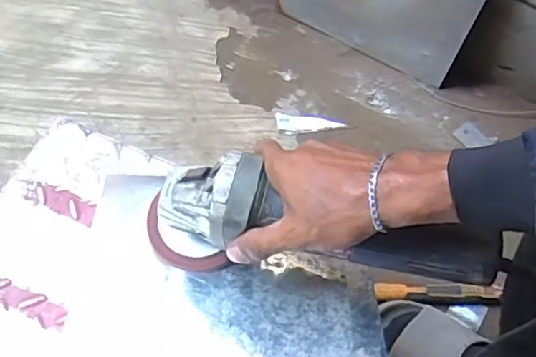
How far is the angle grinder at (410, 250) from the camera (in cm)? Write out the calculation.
Opposite edges: (160, 190), (502, 239)
Physical span ≈ 27.7 cm
Span in pixels = √((502 − 160)² + (239 − 190)²) = 345 px
Focal length ≈ 550 px
Depth = focal length × physical span ÷ span in pixels = 550 × 27.7 ÷ 345 = 44.2 cm
